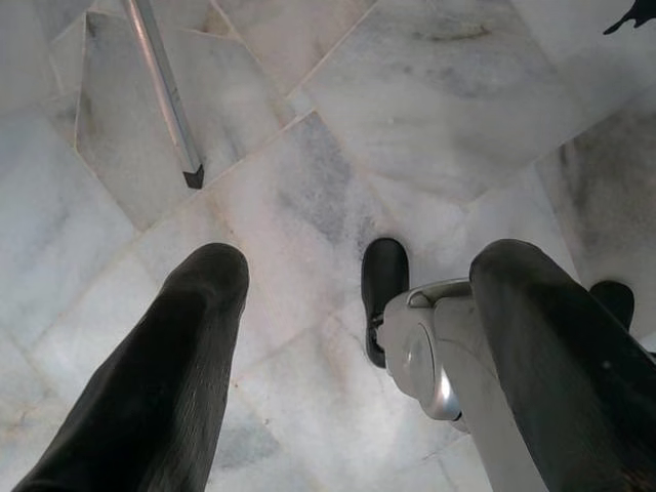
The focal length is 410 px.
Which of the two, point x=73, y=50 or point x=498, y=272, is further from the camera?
Point x=73, y=50.
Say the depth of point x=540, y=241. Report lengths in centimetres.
The camera is 59.7cm from point x=540, y=241.
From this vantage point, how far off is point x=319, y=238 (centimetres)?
61.5cm from the camera.
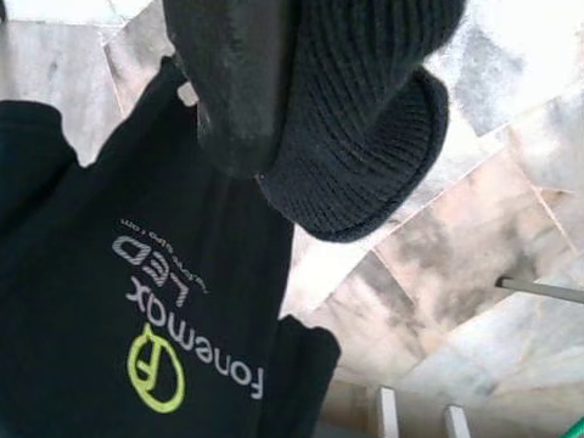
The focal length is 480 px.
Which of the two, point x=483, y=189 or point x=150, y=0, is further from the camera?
Point x=483, y=189.
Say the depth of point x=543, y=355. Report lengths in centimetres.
The camera is 120.1cm from point x=543, y=355.
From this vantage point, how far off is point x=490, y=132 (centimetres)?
92.4cm from the camera.
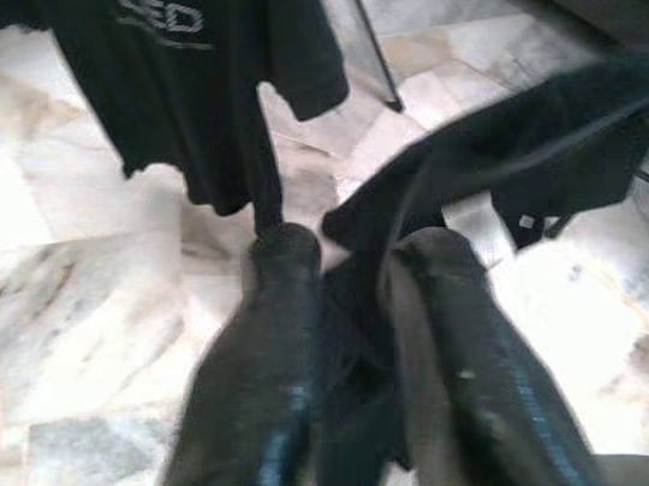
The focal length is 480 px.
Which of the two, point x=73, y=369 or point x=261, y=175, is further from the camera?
Point x=73, y=369.
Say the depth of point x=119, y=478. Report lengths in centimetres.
The camera is 72.9cm from point x=119, y=478.
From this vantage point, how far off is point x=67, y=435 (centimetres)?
74.6cm from the camera.
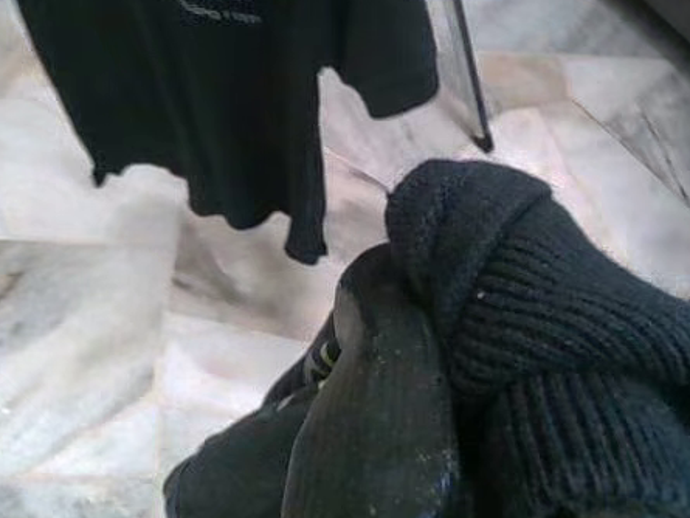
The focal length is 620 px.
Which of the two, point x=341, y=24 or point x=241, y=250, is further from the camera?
Point x=241, y=250.
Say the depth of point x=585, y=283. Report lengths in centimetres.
The camera is 6.4cm from point x=585, y=283.
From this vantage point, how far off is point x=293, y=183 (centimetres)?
65.2cm from the camera.
